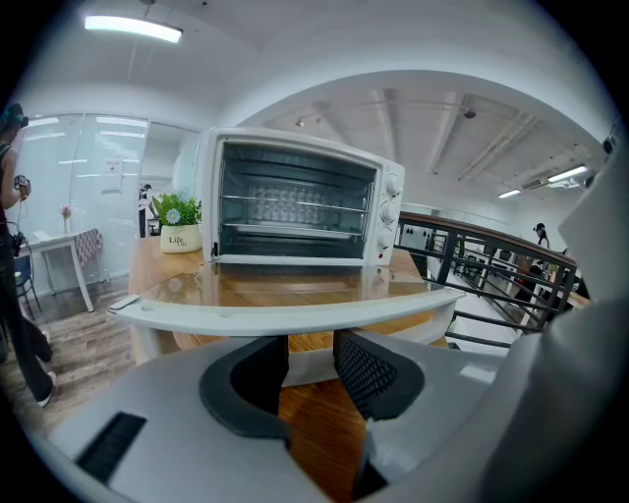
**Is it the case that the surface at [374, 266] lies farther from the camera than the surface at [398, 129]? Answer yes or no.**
no

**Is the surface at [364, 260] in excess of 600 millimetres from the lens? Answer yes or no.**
no

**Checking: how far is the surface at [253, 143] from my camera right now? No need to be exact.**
216 millimetres

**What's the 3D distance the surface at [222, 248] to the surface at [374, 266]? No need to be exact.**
331 millimetres

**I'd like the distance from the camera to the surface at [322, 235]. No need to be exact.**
310 millimetres

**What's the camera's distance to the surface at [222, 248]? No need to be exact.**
253 millimetres

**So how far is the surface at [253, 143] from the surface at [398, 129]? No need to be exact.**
4598 millimetres

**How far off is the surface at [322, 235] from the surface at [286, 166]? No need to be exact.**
153 millimetres

